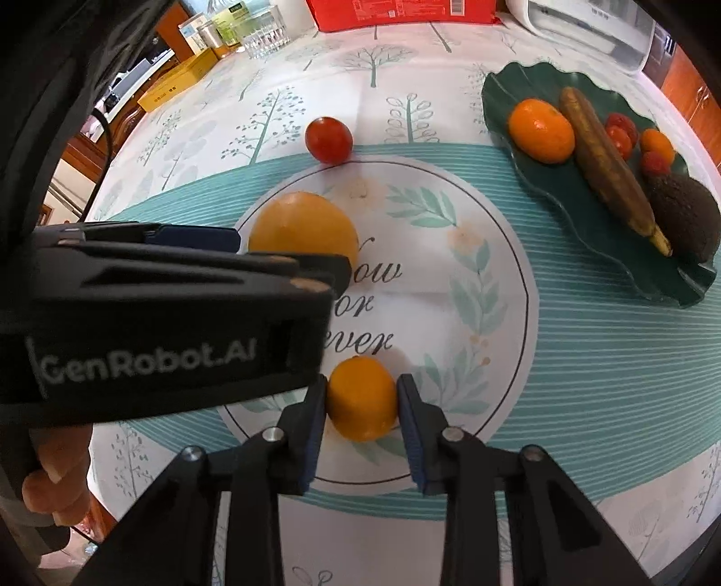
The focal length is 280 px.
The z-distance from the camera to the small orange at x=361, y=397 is ten centimetres.
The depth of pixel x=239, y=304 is four centimetres.
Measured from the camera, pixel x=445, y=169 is fifteen centimetres away.
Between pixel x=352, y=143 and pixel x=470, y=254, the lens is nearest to pixel x=470, y=254.
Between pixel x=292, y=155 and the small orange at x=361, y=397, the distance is eighteen centimetres.
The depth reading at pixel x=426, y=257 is fourteen centimetres.
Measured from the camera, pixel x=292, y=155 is eighteen centimetres away.
